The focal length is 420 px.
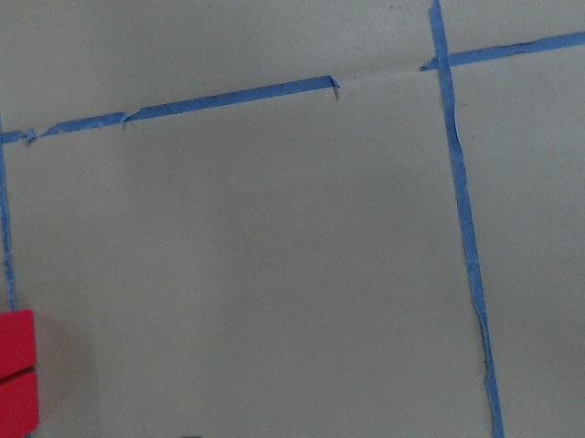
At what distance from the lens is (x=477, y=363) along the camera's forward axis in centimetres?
33.1

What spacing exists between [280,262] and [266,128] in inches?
4.48

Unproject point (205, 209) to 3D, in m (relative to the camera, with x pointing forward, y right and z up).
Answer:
(0.361, -0.076, 0.007)

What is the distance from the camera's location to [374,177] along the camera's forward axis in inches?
13.61

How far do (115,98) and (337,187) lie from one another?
0.696 ft

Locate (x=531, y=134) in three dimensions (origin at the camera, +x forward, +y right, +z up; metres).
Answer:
(0.333, 0.188, 0.066)

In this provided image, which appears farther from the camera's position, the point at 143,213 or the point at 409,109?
the point at 143,213

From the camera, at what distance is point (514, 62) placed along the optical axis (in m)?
0.34

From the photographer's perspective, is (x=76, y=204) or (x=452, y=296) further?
(x=76, y=204)

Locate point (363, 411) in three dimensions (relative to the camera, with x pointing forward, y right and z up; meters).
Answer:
(0.339, 0.056, -0.156)

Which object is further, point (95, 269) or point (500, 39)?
point (95, 269)

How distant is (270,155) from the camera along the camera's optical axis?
1.169 ft

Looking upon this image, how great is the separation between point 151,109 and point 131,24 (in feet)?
0.26

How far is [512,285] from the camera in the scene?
12.99 inches

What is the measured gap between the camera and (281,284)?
35.1 centimetres

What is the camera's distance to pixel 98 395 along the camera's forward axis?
14.38 inches

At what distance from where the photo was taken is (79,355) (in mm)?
369

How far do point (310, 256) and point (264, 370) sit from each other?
3.98 inches

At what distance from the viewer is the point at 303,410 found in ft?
1.13

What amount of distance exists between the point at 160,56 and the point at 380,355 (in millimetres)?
316

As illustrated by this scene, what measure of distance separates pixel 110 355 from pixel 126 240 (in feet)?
0.33
